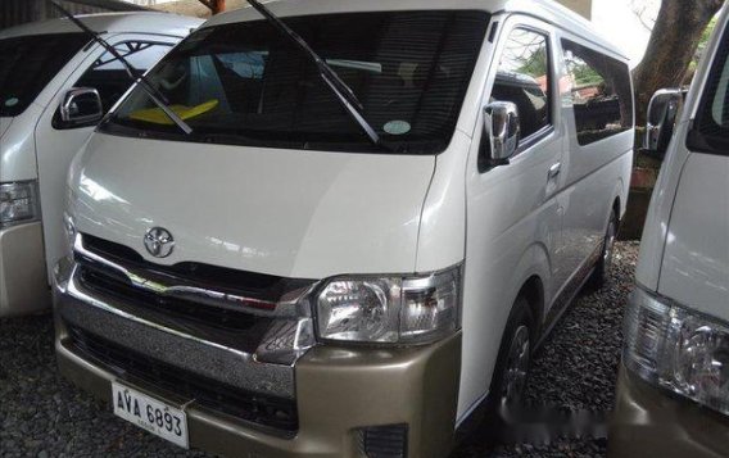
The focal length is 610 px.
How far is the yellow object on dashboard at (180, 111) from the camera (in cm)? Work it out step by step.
Edge pixels: (128, 117), (218, 104)
Physical size ≈ 40.4 cm
Size in the image = √((218 − 128)² + (117 − 104)²) = 91 px
Distance = focal length × physical size ÷ size in the image = 610 × 40.4 ÷ 91 = 270.8 cm
